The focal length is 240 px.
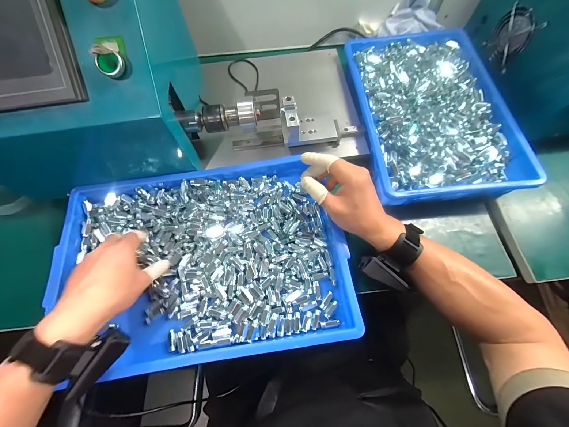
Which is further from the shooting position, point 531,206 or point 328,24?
point 328,24

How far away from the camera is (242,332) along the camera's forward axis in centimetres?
33.7

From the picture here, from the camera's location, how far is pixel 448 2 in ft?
1.710

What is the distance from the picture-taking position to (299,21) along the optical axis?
1.939 ft

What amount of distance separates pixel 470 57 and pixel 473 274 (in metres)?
0.411

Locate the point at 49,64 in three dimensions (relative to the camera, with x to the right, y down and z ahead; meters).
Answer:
(-0.269, -0.170, 0.277)

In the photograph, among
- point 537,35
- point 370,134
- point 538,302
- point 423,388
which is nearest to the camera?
point 370,134

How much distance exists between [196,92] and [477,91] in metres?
0.536

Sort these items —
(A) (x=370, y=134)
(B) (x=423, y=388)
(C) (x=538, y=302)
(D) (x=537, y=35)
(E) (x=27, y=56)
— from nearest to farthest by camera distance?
1. (E) (x=27, y=56)
2. (A) (x=370, y=134)
3. (D) (x=537, y=35)
4. (C) (x=538, y=302)
5. (B) (x=423, y=388)

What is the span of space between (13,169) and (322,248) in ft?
1.672

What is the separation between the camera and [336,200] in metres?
0.329

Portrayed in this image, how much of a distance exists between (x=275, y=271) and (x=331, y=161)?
18.3 cm

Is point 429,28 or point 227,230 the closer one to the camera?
point 227,230

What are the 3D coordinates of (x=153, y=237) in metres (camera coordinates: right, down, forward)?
(-0.219, 0.040, 0.405)

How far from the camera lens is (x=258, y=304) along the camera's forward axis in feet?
1.144

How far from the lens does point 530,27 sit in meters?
0.404

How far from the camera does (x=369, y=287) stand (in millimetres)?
376

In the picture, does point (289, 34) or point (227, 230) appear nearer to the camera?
point (227, 230)

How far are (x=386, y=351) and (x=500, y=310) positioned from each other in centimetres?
21.6

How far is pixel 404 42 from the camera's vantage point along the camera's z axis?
490mm

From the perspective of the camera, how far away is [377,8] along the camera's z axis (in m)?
0.530

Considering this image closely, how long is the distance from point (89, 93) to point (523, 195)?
67.7 centimetres

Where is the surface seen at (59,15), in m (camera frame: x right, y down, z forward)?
(-0.251, -0.220, 0.270)
